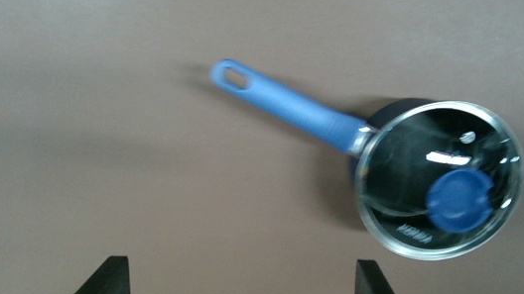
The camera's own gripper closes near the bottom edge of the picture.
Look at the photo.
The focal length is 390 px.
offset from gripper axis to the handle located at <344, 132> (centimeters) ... 9 to the right, then 5 up
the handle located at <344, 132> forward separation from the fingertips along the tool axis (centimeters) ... 22
